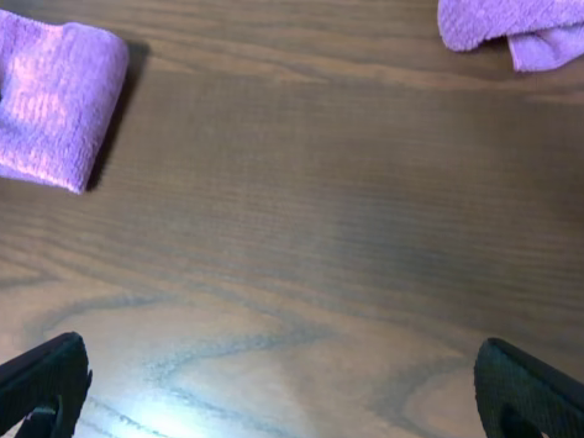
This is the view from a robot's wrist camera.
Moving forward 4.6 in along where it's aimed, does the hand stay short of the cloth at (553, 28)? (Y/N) Y
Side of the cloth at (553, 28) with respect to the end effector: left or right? right
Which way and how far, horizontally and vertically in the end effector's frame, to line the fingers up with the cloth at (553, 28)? right 7.1 in, up 3.1 in
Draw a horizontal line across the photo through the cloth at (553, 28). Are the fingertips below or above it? below
